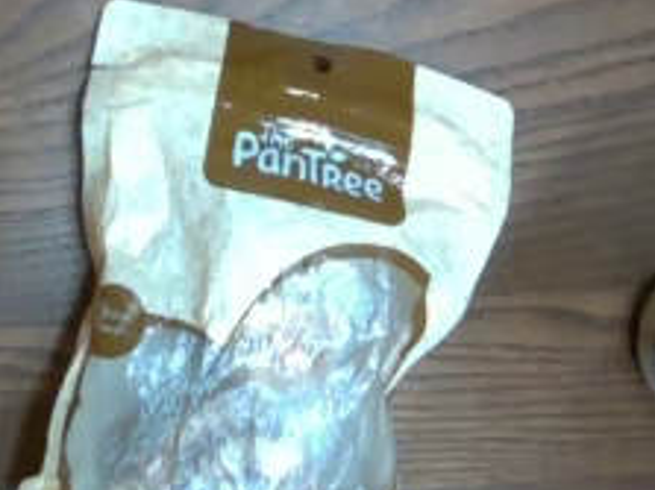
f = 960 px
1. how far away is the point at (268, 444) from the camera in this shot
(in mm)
approximately 306 mm
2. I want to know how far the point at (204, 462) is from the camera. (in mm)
approximately 300 mm
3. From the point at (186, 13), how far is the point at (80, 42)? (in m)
approximately 0.038 m
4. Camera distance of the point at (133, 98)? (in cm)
approximately 31.4 cm
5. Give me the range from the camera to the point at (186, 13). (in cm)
approximately 33.2 cm
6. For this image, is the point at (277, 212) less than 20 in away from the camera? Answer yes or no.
yes
